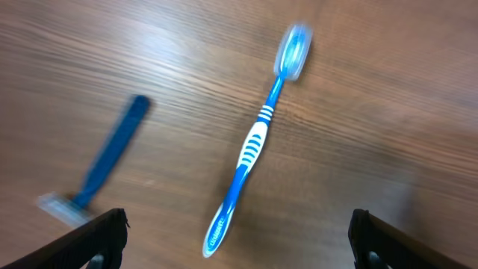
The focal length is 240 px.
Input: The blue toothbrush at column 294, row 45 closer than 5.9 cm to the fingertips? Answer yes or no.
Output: No.
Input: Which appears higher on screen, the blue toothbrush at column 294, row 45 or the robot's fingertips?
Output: The blue toothbrush at column 294, row 45.
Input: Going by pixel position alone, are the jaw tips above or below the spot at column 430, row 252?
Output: Above.
